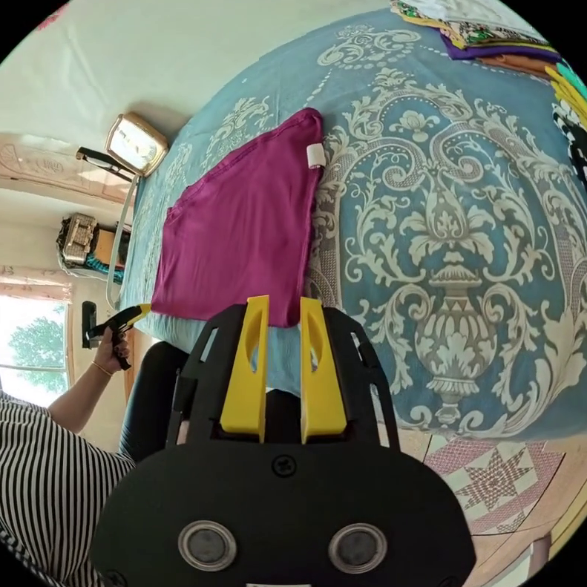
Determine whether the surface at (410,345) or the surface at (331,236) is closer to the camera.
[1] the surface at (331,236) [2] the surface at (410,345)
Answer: 2
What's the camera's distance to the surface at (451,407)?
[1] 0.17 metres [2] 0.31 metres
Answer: 1
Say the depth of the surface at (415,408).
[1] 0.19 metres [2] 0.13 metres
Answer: 1
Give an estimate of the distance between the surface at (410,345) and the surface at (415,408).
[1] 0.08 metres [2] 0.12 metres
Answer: 1
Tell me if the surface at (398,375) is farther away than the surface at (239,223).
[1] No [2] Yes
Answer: 1
